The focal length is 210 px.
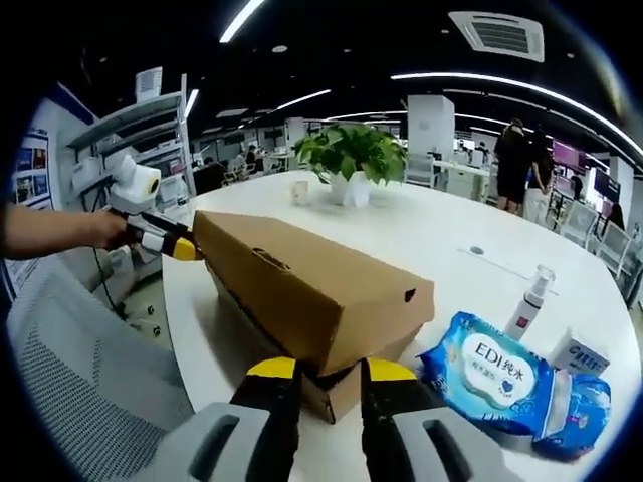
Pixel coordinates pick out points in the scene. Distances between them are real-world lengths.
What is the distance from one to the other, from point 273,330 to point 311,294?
39mm

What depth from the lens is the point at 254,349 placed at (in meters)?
0.243

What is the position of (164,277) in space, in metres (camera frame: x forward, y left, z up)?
(0.389, 0.396, -0.045)

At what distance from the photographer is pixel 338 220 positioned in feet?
2.024

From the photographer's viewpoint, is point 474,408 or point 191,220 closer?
point 474,408

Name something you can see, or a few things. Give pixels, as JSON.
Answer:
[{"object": "spray bottle", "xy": [529, 301]}, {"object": "small carton", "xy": [583, 356]}, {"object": "grey chair", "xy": [80, 382]}]

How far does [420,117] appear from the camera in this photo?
13.695 feet

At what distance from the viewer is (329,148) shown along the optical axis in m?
0.599

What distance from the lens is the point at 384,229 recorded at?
1.797ft

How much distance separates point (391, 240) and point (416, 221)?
168mm

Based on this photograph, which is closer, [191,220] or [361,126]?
[361,126]

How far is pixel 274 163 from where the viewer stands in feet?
16.704

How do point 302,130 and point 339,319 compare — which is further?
point 302,130

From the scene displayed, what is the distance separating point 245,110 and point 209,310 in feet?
22.160

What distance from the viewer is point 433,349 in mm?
185

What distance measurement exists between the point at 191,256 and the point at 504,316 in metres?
0.482

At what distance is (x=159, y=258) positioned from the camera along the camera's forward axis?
182.8 cm

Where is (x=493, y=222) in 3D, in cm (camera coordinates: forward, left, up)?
(60.8, -60.0, 13.3)
